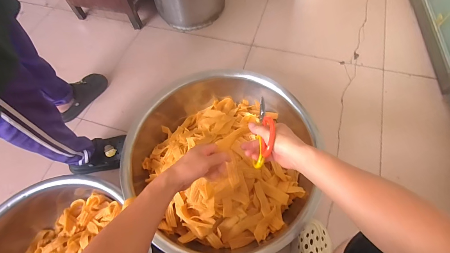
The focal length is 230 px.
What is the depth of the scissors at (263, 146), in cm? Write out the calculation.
Opposite edges: (263, 97), (256, 168)
True span across the view ≈ 16.0 cm
Span in the image = √((263 - 256)² + (168 - 97)²) = 71 px
Distance from the camera = focal length · true span / span in the image = 230 · 16.0 / 71 = 51.8 cm
